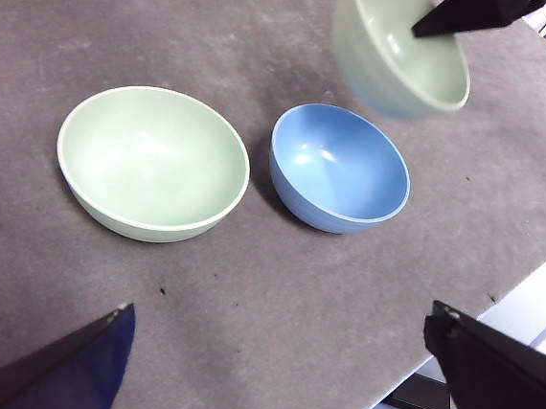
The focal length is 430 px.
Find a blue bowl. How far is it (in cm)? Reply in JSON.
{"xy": [340, 168], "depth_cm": 45.2}
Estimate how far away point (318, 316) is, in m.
0.360
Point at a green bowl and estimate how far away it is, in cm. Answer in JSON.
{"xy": [153, 161], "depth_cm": 37.7}
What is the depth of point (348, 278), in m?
0.393
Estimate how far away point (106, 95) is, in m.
0.337
